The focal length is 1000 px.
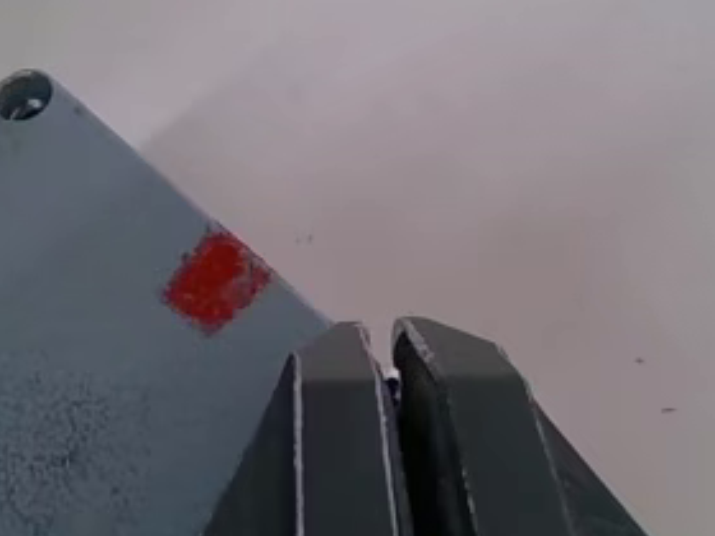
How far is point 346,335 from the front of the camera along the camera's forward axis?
0.096 m

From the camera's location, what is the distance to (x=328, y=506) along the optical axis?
65 mm

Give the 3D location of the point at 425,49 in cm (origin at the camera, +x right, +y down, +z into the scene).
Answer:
(1.3, -4.3, 20.0)

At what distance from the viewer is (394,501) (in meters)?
0.066

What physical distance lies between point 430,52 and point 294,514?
0.148 metres

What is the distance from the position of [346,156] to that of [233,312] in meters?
0.085

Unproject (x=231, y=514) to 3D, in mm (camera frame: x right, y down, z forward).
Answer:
(-9, 18, 71)

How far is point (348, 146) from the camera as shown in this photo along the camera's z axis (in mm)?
190

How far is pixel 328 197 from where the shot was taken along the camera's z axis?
0.607ft

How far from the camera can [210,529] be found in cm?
7.2

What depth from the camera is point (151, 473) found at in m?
0.100

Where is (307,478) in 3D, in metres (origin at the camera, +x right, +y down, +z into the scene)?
(-0.003, 0.014, 0.068)

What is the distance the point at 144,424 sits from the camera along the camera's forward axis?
0.103 metres

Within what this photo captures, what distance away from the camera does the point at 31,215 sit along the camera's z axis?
11.8cm
